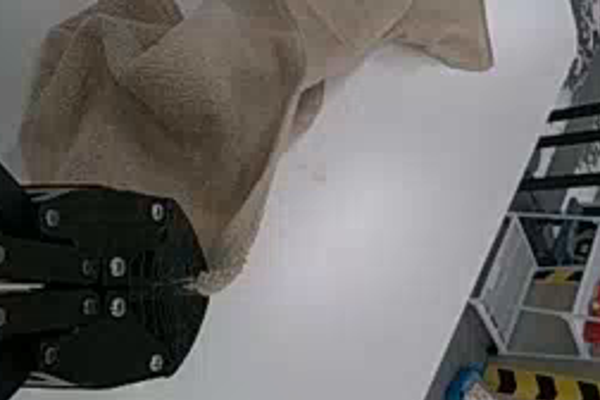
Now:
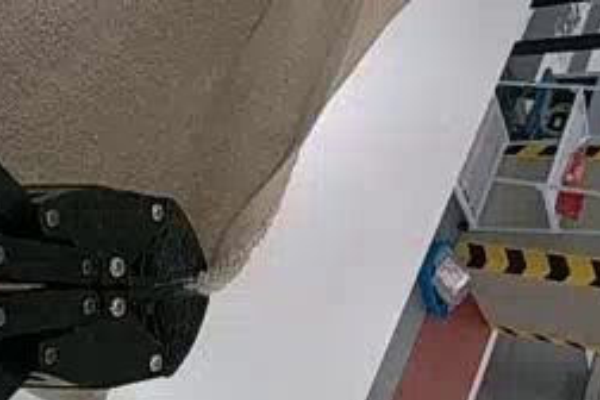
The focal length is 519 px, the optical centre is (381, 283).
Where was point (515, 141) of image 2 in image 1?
[543, 267]
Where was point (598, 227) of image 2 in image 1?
out of view
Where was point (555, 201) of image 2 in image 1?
[583, 329]
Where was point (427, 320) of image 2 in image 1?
out of view
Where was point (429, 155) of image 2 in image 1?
[412, 338]
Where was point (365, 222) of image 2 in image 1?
out of view
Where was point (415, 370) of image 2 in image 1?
out of view
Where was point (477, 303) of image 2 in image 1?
out of view
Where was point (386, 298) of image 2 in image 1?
out of view
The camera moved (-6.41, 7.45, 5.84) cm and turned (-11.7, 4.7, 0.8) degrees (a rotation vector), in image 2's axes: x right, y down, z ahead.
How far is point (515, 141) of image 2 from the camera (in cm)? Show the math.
Same point in image 1: (543, 267)
Lens distortion: small
With the camera's turn undone = (543, 267) rotated by (11.7, -4.7, -0.8) degrees = (500, 158)
Shift in y = 158 − 141 = 17 px
Pixels from centre = 158 − 283 = -125 px
Depth = (focal length × move down − pixels from centre × move ahead) / shift = (519 × 7.45 − (-125) × 5.84) / 17 = (3866.55 − (-730)) / 17 = 4596.55 / 17 = 270.4 cm
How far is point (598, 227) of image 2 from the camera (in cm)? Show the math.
Same point in image 1: out of view, so can't triangulate
Depth ≈ 223.7 cm
